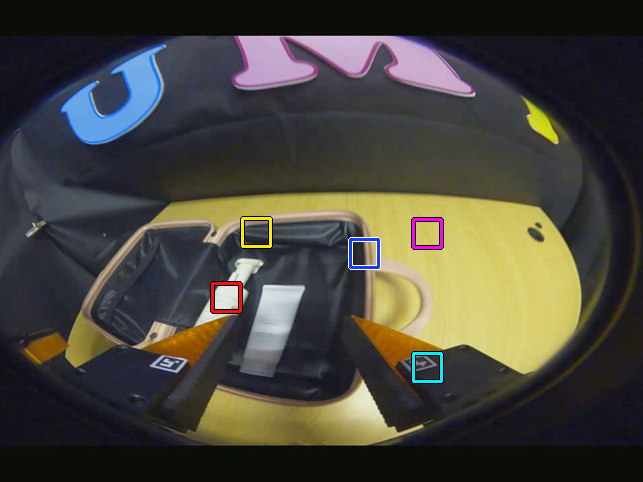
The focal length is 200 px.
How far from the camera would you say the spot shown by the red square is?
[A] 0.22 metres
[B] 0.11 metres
[A]
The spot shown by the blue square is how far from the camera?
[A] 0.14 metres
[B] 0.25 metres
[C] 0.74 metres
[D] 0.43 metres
[B]
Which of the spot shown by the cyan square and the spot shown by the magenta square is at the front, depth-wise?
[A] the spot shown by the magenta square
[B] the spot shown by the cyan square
[B]
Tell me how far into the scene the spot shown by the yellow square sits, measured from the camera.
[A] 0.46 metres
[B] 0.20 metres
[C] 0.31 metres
[C]
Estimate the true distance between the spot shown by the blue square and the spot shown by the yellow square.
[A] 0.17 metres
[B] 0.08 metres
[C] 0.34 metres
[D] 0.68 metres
[A]
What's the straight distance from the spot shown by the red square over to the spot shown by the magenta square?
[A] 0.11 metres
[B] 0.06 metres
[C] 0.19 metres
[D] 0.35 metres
[D]
